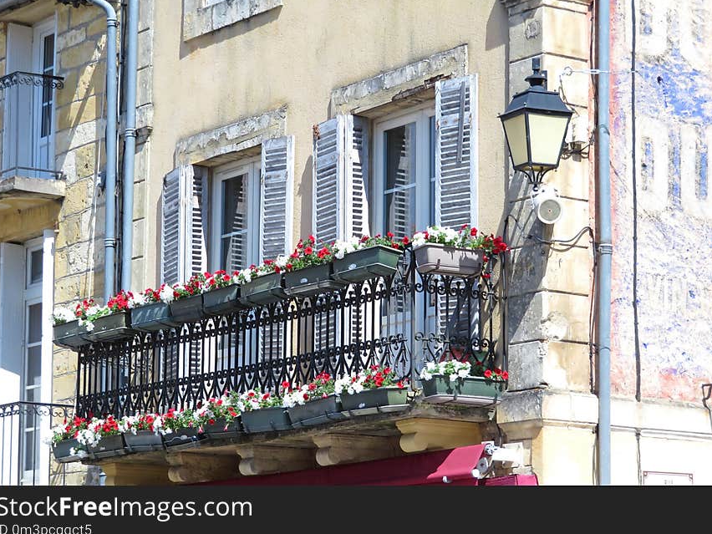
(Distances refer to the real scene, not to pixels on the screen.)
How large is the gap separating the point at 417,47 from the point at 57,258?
478 centimetres

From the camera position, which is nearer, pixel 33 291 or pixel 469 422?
pixel 469 422

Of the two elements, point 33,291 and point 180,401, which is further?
point 33,291

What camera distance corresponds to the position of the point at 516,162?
12400 millimetres

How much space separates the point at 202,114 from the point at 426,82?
2.79 meters

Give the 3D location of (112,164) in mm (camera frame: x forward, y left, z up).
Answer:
(16531, 2041, 861)

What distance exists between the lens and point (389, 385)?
12570mm

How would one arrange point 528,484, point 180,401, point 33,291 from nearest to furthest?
point 528,484
point 180,401
point 33,291

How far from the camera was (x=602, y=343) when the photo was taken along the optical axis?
41.3 feet

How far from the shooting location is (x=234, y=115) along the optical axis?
15532 millimetres

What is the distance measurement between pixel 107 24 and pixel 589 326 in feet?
19.9

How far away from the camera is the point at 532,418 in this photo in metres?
12.3

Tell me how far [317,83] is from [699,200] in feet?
10.1

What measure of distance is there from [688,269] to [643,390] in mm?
952

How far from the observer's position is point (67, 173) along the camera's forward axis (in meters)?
17.3

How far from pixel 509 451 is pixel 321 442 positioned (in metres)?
1.62

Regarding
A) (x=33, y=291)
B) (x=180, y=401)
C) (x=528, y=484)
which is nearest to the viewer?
(x=528, y=484)

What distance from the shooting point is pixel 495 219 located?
42.6 feet

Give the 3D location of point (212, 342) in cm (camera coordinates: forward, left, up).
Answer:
(1529, 111, -58)

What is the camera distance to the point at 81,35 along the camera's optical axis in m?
17.4

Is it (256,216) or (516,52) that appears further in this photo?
(256,216)

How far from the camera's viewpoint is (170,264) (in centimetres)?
1580

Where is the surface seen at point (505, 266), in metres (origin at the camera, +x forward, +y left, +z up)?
(12.81, -0.97, 0.01)
